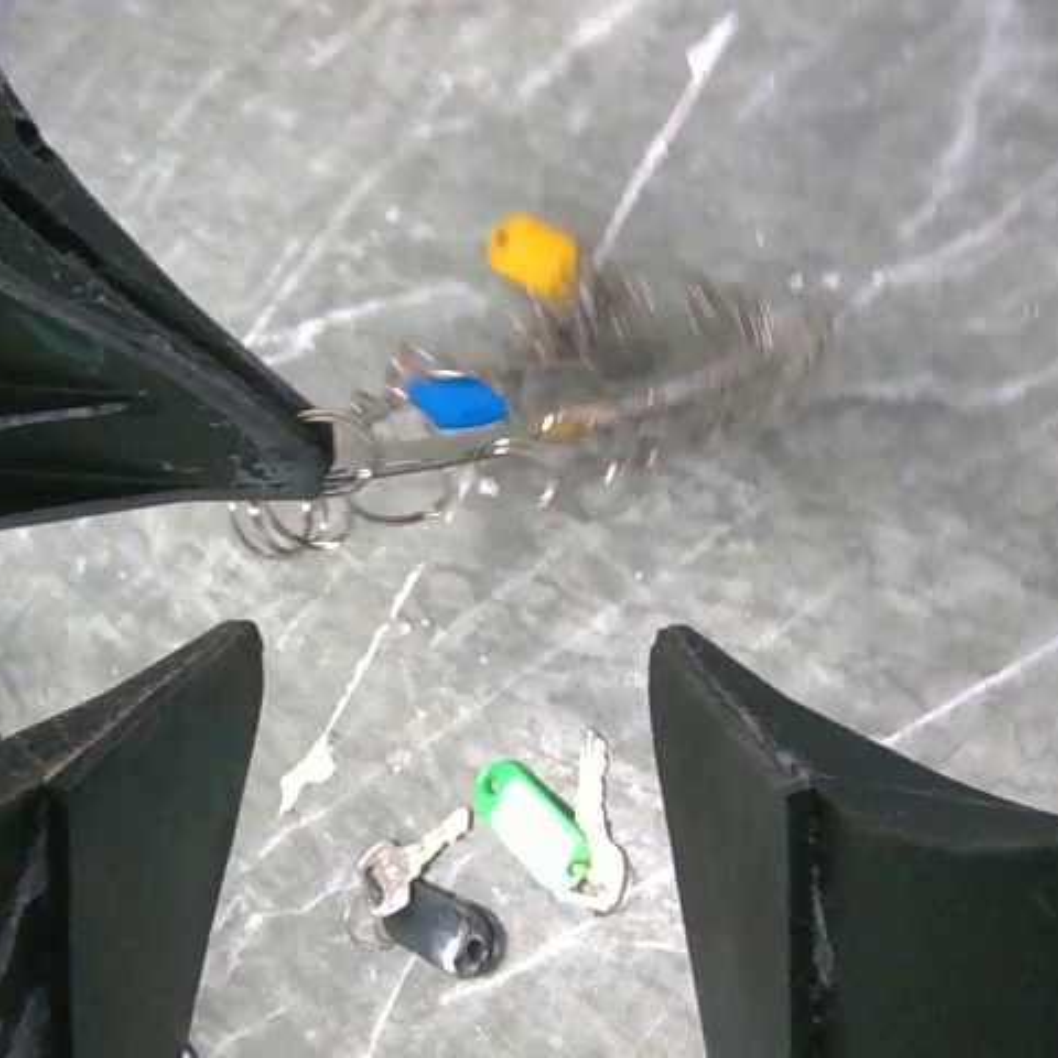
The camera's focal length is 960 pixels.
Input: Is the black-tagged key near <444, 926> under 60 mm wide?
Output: yes
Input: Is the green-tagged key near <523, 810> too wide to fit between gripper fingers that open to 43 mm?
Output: no
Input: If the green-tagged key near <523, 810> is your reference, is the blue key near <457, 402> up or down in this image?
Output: up
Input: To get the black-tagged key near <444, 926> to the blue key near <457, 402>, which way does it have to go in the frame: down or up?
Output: up
